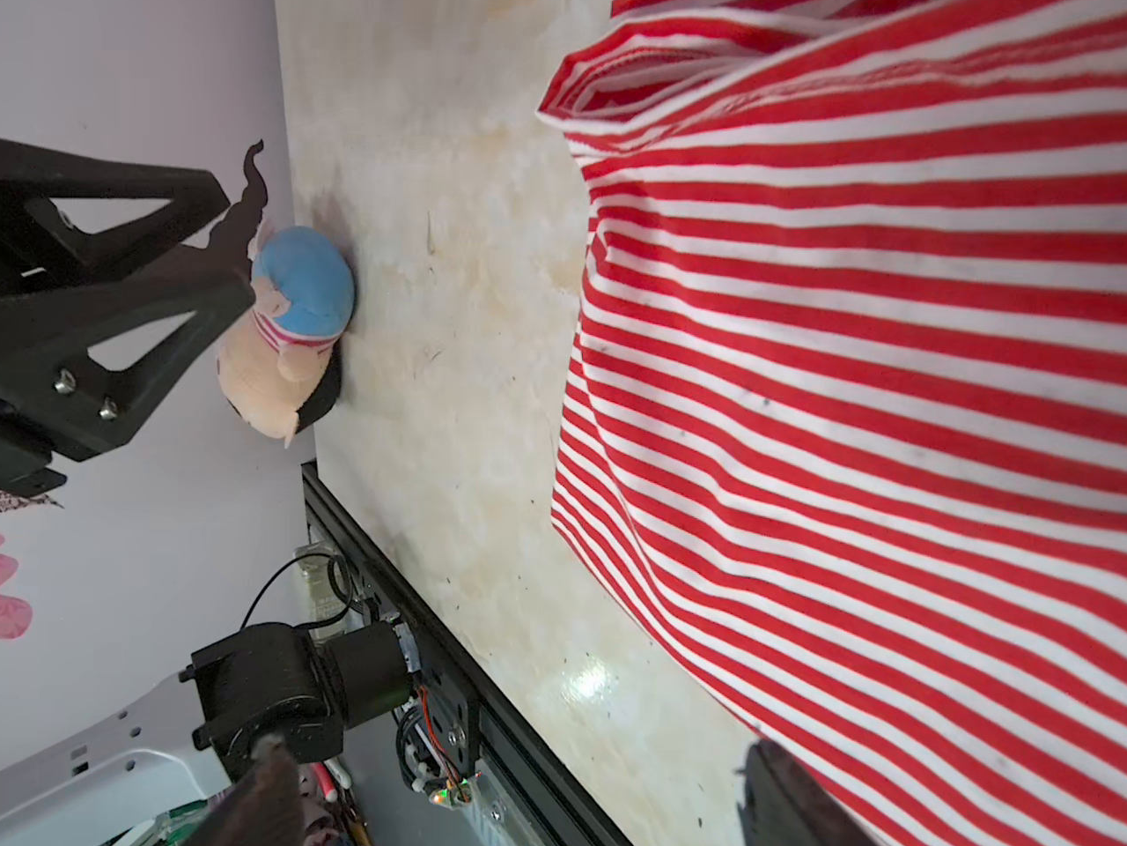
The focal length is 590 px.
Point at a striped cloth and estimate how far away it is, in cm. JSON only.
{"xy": [975, 456], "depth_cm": 13.5}
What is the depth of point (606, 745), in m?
0.291
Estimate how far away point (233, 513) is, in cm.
69.6
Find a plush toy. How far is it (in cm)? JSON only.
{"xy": [276, 346], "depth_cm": 45.6}
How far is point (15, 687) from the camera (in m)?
0.616
